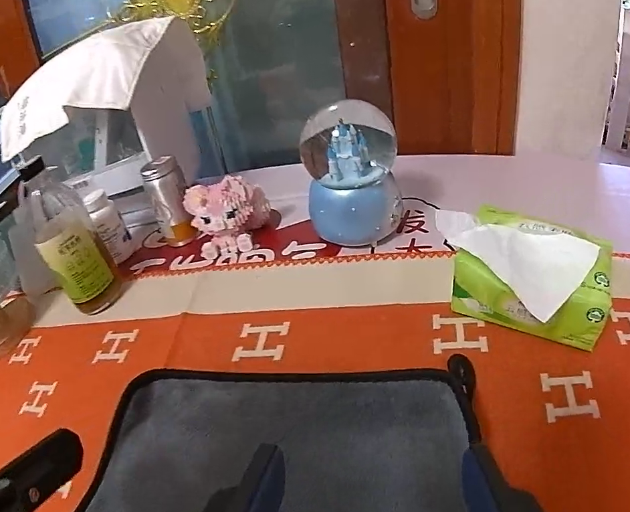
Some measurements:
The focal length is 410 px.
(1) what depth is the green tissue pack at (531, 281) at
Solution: 272 mm
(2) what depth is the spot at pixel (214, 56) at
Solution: 601 mm
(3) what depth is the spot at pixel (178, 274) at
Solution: 472 mm
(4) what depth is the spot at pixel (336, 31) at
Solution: 575 mm
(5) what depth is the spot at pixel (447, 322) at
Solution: 340 mm
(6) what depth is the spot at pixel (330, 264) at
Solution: 432 mm
